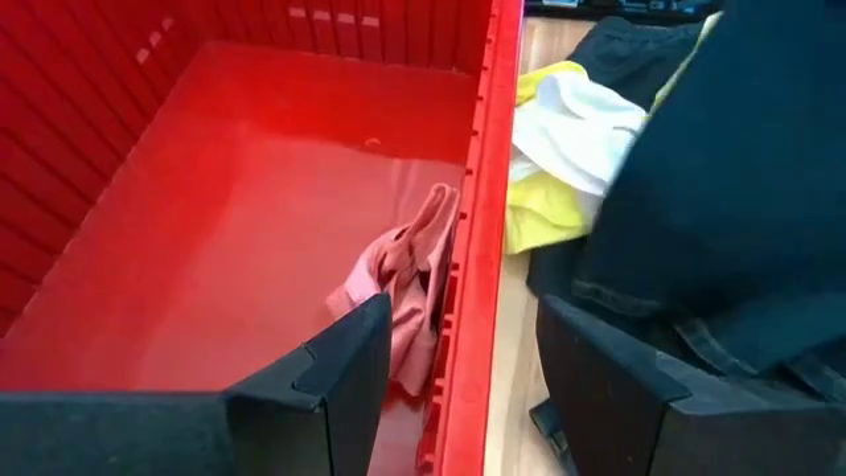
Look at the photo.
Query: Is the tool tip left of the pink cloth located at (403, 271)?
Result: no
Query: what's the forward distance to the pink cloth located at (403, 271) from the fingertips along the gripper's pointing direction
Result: 20.0 cm
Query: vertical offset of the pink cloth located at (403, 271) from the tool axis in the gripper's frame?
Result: down: 7.6 cm
